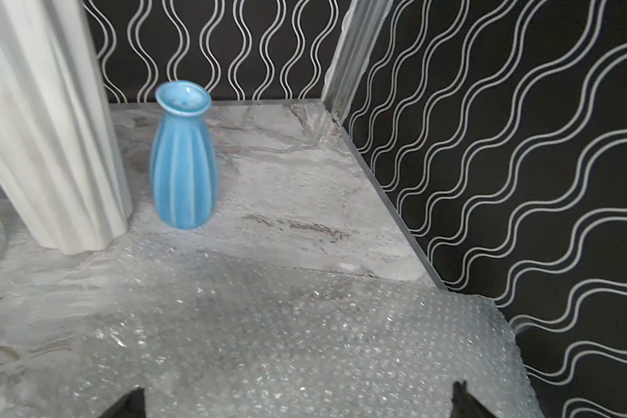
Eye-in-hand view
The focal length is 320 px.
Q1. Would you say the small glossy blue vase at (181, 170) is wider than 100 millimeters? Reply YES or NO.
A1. NO

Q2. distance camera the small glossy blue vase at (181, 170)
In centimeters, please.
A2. Approximately 26 centimeters.

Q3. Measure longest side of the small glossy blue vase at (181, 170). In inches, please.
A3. It comes to about 5 inches.

